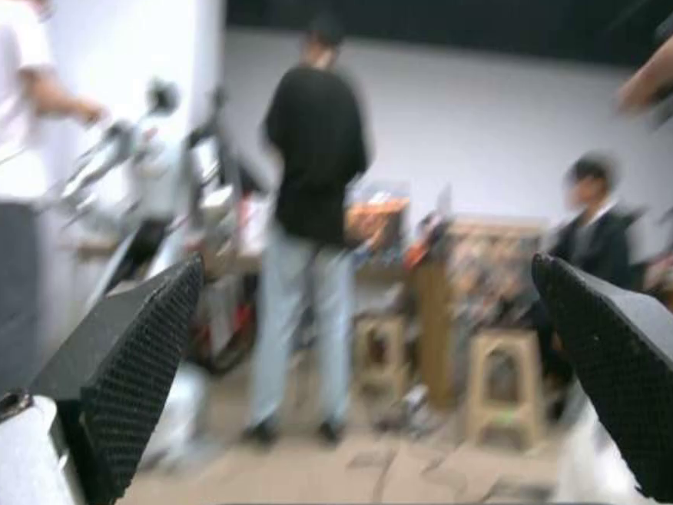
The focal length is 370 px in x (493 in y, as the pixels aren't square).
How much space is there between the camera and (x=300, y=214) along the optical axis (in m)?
1.399

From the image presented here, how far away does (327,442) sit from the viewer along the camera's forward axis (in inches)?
61.57

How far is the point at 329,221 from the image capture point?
1.411 meters

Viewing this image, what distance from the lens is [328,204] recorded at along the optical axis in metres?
1.407

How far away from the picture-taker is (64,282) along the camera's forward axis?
6.752 feet

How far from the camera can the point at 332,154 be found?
1342mm

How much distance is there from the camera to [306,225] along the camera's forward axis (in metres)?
1.399
